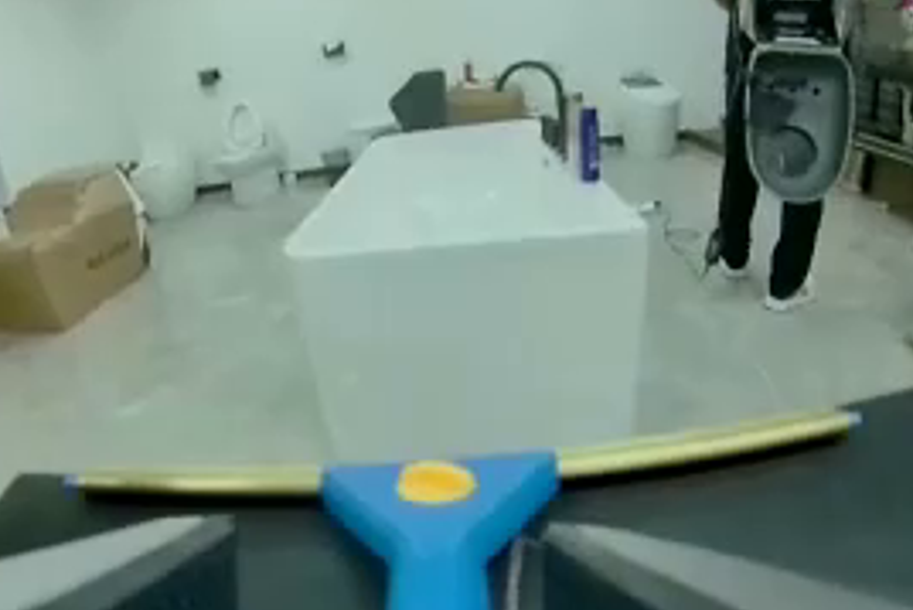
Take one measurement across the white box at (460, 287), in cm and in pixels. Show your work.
True size ≈ 72.3 cm
Edges: (294, 299), (644, 275)
Size in pixels = √((644 − 294)² + (299 − 275)²) = 351 px
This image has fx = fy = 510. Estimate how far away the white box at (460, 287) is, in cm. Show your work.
Distance from the camera = focal length × true size / size in pixels = 510 × 72.3 / 351 = 105.1 cm
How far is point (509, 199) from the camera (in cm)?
120.4
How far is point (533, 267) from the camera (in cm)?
97.6
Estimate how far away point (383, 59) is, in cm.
387.6
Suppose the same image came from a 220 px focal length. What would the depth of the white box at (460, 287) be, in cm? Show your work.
Distance from the camera = focal length × true size / size in pixels = 220 × 72.3 / 351 = 45.3 cm
